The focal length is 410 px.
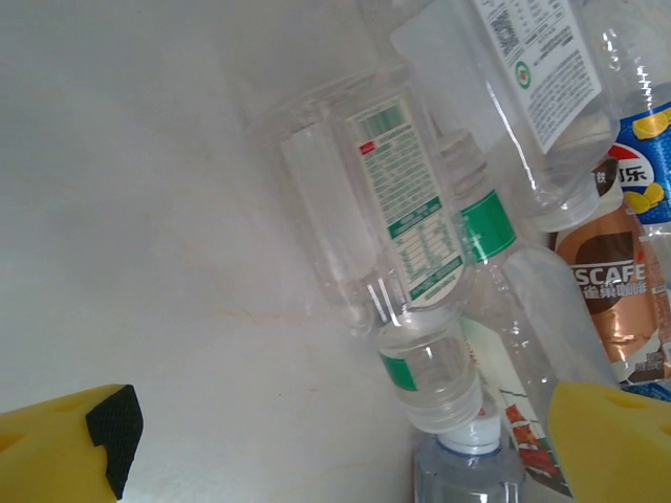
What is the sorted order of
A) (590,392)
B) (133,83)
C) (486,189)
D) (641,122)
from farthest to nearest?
(641,122) > (486,189) > (133,83) > (590,392)

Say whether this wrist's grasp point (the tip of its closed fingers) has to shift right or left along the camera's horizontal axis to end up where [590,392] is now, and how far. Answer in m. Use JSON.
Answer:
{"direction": "right", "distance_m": 0.050}

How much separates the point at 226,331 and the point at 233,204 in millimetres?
55

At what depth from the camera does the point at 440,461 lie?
20.9cm

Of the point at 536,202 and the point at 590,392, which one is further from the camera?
the point at 536,202

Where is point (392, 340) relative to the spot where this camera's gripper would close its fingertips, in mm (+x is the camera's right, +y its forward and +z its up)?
(21, 71, -1)

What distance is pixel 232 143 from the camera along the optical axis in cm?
17.6

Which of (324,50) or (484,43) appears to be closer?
(484,43)

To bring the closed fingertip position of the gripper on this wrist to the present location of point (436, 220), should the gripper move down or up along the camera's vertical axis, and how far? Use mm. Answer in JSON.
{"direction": "up", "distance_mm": 46}

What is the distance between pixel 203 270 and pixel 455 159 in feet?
0.39

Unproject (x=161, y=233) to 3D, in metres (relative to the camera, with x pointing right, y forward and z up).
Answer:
(-0.070, 0.165, 0.007)

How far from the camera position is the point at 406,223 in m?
0.15

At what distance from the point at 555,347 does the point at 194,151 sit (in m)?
0.19

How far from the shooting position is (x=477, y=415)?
0.656ft

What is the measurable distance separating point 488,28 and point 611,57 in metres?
0.14

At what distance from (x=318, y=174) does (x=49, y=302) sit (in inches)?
4.24

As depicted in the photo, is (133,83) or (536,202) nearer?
(133,83)

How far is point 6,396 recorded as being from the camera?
5.65 inches

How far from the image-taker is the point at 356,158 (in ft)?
0.45

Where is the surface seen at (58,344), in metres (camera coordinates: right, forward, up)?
(-0.102, 0.150, -0.034)

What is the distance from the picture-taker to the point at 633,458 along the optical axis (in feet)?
0.22

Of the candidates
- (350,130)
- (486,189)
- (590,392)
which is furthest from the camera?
(486,189)

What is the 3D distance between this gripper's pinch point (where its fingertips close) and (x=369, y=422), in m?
0.14

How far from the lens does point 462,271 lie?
165 millimetres

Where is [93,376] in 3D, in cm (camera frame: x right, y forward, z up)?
(-9.3, 15.6, -4.8)

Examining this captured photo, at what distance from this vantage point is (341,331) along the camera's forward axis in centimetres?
20.7

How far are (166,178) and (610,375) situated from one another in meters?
0.23
